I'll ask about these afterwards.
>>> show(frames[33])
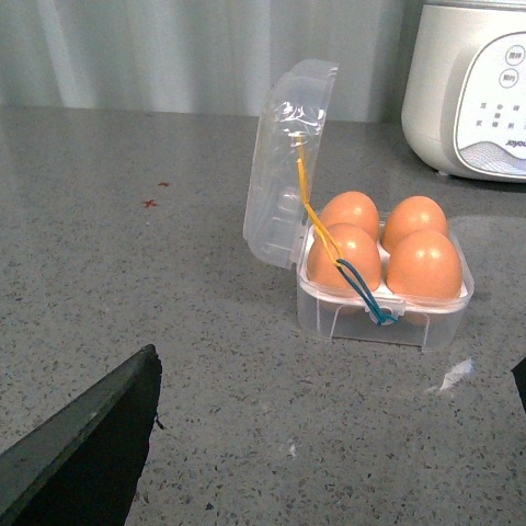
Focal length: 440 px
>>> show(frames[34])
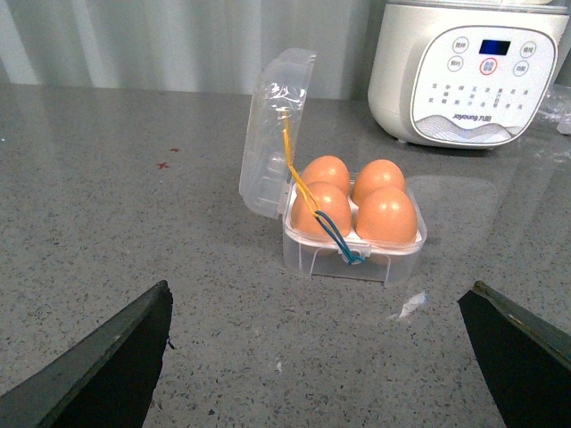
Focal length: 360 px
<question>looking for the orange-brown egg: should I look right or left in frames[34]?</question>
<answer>right</answer>
